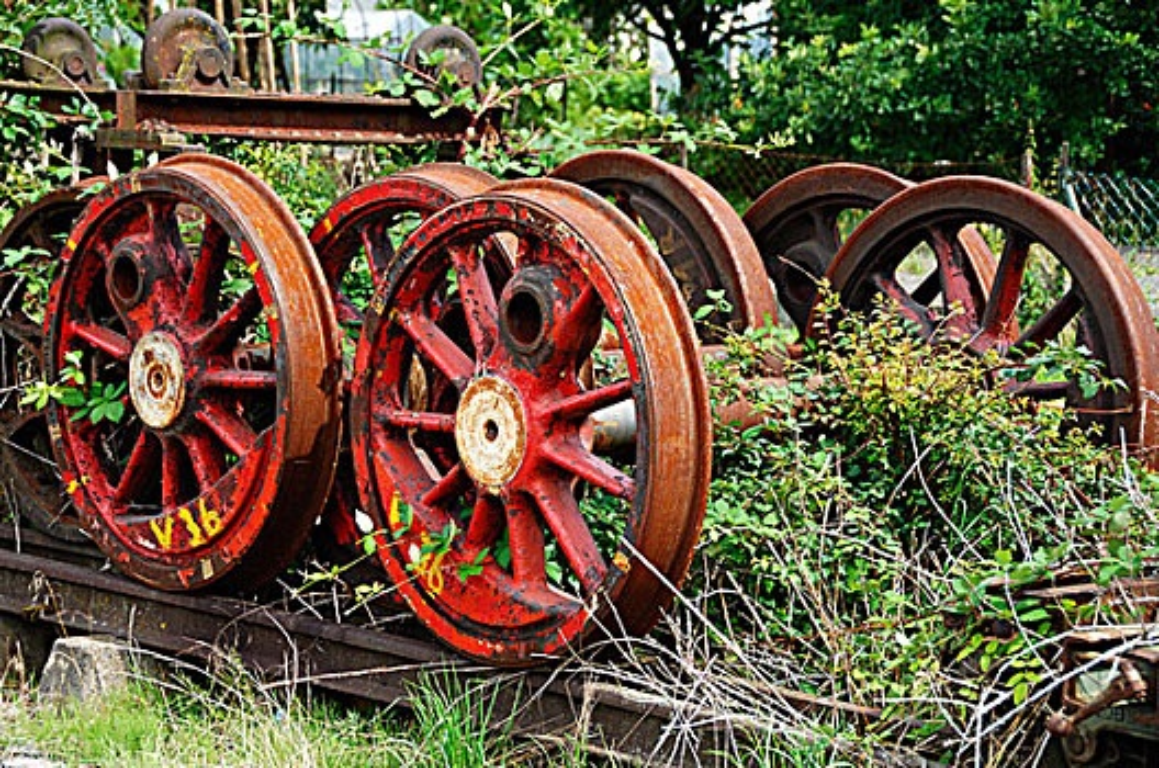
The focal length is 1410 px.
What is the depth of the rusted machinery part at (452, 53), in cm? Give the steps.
Edge pixels: (404, 52), (482, 77)
Actual size ~ 36.0 cm
Apparent size = sqrt((482 - 404)**2 + (77 - 52)**2) = 82 px
Depth = focal length * actual size / apparent size = 1410 * 36.0 / 82 = 619.0 cm
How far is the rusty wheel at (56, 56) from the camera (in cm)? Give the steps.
Edge pixels: (20, 61), (98, 61)
Actual size ~ 33.3 cm
Apparent size = 98 - 20 = 78 px
Depth = focal length * actual size / apparent size = 1410 * 33.3 / 78 = 602.0 cm
